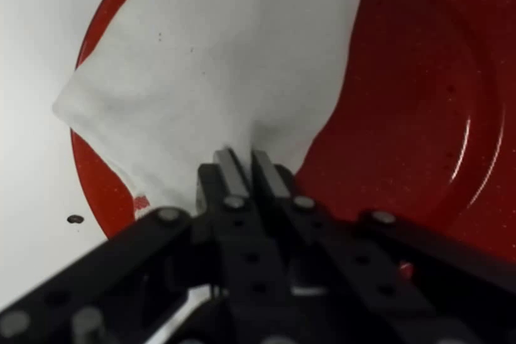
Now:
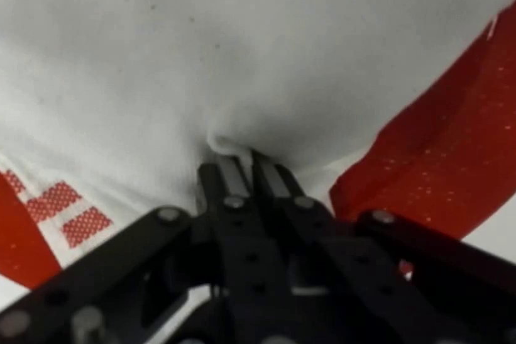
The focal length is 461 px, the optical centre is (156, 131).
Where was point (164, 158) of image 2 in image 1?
hidden
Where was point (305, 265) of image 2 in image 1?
on the gripper
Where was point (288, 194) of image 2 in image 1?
on the gripper
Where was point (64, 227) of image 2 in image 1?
hidden
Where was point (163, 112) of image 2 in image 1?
hidden
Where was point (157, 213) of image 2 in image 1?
on the gripper
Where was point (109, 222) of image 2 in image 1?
hidden
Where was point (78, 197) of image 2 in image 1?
hidden
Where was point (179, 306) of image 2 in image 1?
on the gripper
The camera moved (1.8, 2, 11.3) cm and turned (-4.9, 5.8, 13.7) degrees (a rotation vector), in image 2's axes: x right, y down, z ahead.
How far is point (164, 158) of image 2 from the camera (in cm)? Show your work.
Match in image 1: hidden, so can't triangulate
Depth ~ 17.3 cm
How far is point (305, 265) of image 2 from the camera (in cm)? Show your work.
Match in image 1: it moves with the camera, so can't triangulate
Depth ~ 11.4 cm
